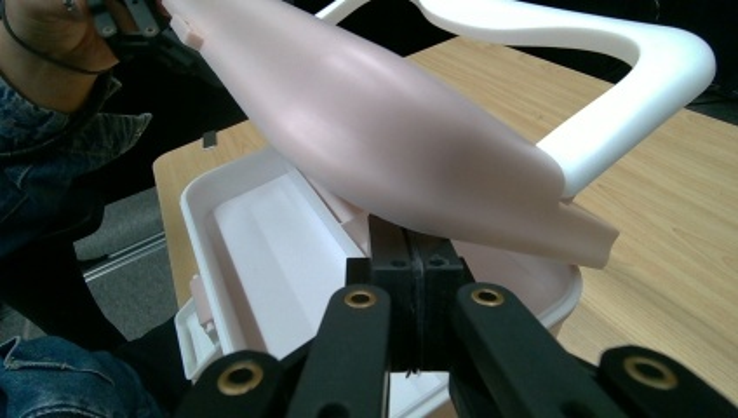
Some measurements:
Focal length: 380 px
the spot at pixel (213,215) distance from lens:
27.4 cm
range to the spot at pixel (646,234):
32.9 cm
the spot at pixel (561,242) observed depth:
11.0 cm
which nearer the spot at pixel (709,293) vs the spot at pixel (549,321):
the spot at pixel (549,321)
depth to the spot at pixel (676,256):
30.9 cm
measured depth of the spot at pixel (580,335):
27.6 cm
